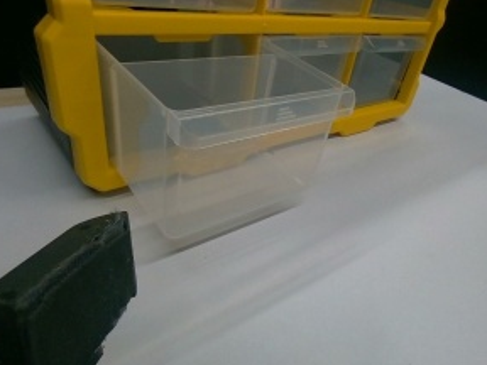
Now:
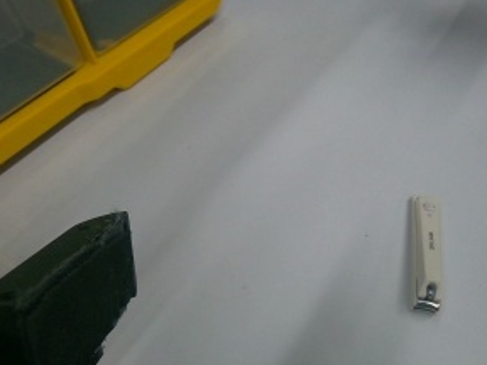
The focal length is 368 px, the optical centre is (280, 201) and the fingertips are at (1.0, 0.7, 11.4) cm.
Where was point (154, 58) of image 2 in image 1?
[363, 125]
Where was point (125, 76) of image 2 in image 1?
[348, 128]
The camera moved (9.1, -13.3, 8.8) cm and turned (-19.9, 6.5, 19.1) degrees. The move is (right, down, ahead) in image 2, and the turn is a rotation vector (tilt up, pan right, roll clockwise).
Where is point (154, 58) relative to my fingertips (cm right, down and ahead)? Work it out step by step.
In image 1: (363, 125)
Lens distortion: small
Without the rotation = (363, 125) rotated by (19.9, -6.5, -19.1) degrees = (273, -41)
Disparity in x = 273 - 154 = 119 px
Pixels from centre = 273 - 280 = -7 px
Depth = (focal length · move right - pixels from centre · move ahead) / disparity = (368 · 9.1 - (-7) · 8.8) / 119 = (3348.8 - (-61.6)) / 119 = 3410.4 / 119 = 28.7 cm
Right of the camera = (x - centre x) · depth / focal length = (154 - 280) · 28.7 / 368 = -9.8 cm
Down from the camera = (y - centre y) · depth / focal length = (58 - 201) · 28.7 / 368 = -11.2 cm
From the fingertips = (right, down, depth) - fingertips = (-9.8, -11.2, 28.7) - (1.0, 0.7, 11.4) = (-10.8, -11.9, 17.3) cm
Between the fingers? no
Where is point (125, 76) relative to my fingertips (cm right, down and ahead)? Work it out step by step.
In image 1: (348, 128)
Lens distortion: small
Without the rotation = (348, 128) rotated by (19.9, -6.5, -19.1) degrees = (258, -32)
Disparity in x = 258 - 125 = 133 px
Pixels from centre = 258 - 280 = -22 px
Depth = (focal length · move right - pixels from centre · move ahead) / disparity = (368 · 9.1 - (-22) · 8.8) / 133 = (3348.8 - (-193.6)) / 133 = 3542.4 / 133 = 26.6 cm
Right of the camera = (x - centre x) · depth / focal length = (125 - 280) · 26.6 / 368 = -11.2 cm
Down from the camera = (y - centre y) · depth / focal length = (76 - 201) · 26.6 / 368 = -9.0 cm
From the fingertips = (right, down, depth) - fingertips = (-11.2, -9.0, 26.6) - (1.0, 0.7, 11.4) = (-12.2, -9.7, 15.2) cm
Between the fingers? no
